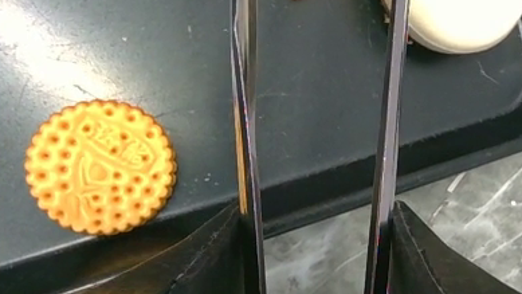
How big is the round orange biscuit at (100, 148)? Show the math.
True span ≈ 4.6 cm
Edge pixels: (100, 101), (100, 234)
Span in the image = 234 - 101 = 133 px
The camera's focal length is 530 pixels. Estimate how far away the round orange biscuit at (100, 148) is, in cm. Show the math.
Depth = focal length * true span / span in the image = 530 * 4.6 / 133 = 18.3 cm
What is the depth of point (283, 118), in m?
0.214
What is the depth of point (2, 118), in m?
0.180
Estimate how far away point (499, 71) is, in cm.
24.9
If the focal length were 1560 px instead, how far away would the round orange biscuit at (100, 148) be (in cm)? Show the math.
Depth = focal length * true span / span in the image = 1560 * 4.6 / 133 = 54.0 cm
